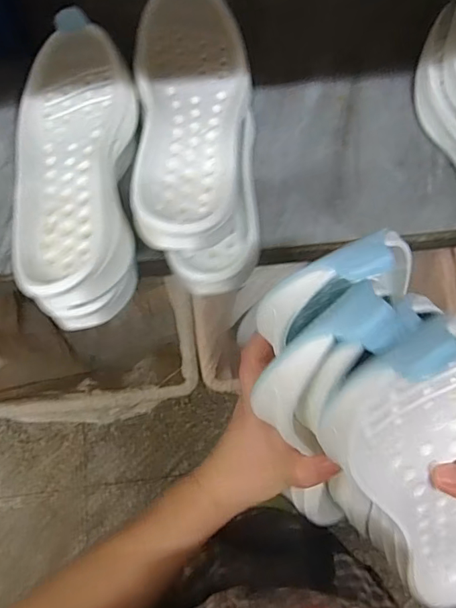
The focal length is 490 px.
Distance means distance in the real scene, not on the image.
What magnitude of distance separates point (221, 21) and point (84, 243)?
0.824 feet

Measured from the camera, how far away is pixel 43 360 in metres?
1.091

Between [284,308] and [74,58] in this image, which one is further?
[74,58]

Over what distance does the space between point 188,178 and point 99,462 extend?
113.0 cm

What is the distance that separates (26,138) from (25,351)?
708mm

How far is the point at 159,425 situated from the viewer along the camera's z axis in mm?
1350

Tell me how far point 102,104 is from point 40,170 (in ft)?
0.277

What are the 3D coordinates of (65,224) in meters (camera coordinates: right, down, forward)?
(-0.129, -0.064, 0.384)

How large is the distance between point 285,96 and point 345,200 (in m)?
0.128

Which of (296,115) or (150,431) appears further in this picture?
(150,431)

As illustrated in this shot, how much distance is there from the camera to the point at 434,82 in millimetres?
469

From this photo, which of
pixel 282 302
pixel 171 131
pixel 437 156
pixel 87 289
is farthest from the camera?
pixel 437 156

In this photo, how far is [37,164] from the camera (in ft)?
1.347

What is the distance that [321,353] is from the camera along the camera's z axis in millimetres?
240

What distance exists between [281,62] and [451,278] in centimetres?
54.0

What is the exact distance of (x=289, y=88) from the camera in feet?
1.630

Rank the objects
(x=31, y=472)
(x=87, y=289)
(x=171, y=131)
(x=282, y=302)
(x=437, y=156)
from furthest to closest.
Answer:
1. (x=31, y=472)
2. (x=437, y=156)
3. (x=171, y=131)
4. (x=87, y=289)
5. (x=282, y=302)

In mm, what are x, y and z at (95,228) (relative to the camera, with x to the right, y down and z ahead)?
(-100, -58, 366)

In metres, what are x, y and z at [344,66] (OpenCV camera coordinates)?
(0.128, -0.261, 0.524)

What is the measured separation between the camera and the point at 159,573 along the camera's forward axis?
1.141 feet

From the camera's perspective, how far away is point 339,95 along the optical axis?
49.5 centimetres

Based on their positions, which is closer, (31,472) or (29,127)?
(29,127)

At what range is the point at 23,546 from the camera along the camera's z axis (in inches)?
51.45
